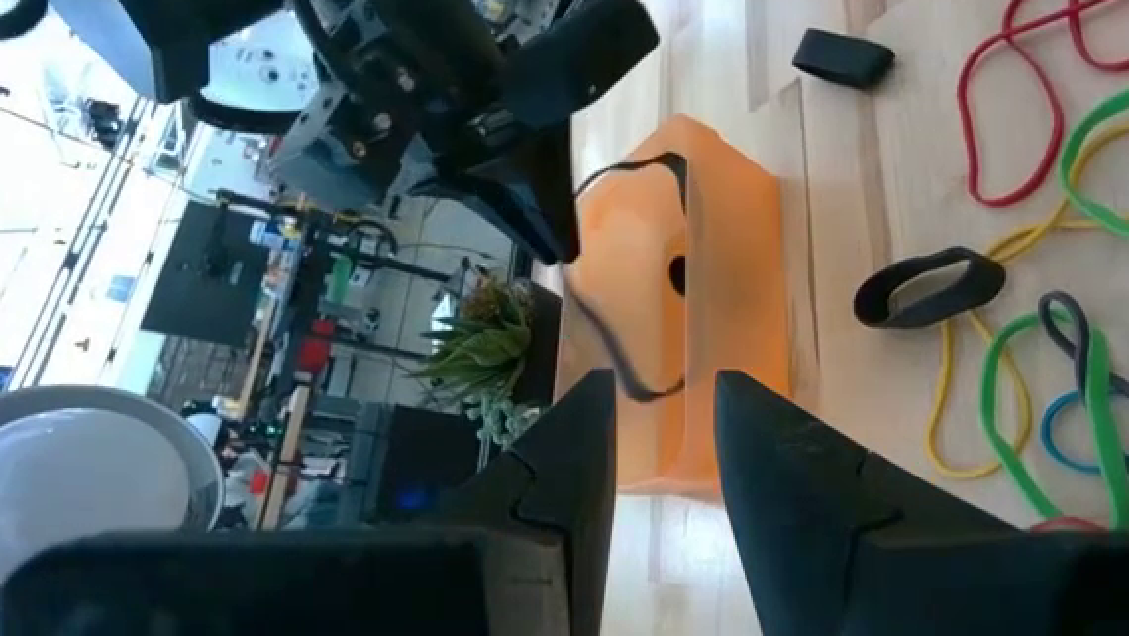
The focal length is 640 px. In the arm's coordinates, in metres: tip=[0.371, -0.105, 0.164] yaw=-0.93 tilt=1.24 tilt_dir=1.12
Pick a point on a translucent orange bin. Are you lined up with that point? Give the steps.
Translucent orange bin: pixel (710, 331)
Where the gripper would land if it went straight down: (1089, 546)
Error right in the picture ≈ -0.091 m
Error up in the picture ≈ 0.104 m
Picture right, in the arm's axes = (cos(yaw), sin(yaw)) = (cos(-0.93), sin(-0.93)) = (0.598, -0.802)
Picture up, in the arm's axes = (-sin(yaw), cos(yaw)) = (0.802, 0.598)
Move = error right × picture right + error up × picture up = -0.091 × (0.598, -0.802) + 0.104 × (0.802, 0.598) = (0.029, 0.135) m
Target = tip + move = (0.371, -0.105) + (0.029, 0.135) = (0.400, 0.030) m
Distance to move = √(0.029² + 0.135²) = 0.138 m
Lined up (within 0.02 m)? 0.138 ≥ 0.02, so no
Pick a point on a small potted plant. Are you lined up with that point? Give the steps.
Small potted plant: pixel (490, 365)
Where the gripper would land if it went straight down: (1089, 546)
Error right in the picture ≈ -0.274 m
Error up in the picture ≈ 0.168 m
Picture right, in the arm's axes = (cos(yaw), sin(yaw)) = (cos(-0.93), sin(-0.93)) = (0.598, -0.802)
Picture up, in the arm's axes = (-sin(yaw), cos(yaw)) = (0.802, 0.598)
Move = error right × picture right + error up × picture up = -0.274 × (0.598, -0.802) + 0.168 × (0.802, 0.598) = (-0.029, 0.320) m
Target = tip + move = (0.371, -0.105) + (-0.029, 0.320) = (0.342, 0.215) m
Distance to move = √((-0.029)² + 0.320²) = 0.321 m
Lined up (within 0.02 m)? 0.321 ≥ 0.02, so no
